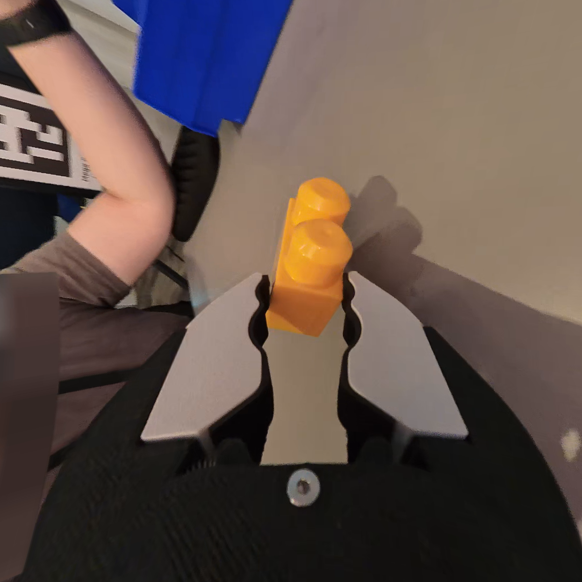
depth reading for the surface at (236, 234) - 0.313 meters
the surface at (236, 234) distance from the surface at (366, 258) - 0.181 meters
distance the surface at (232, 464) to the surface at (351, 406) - 0.031 meters
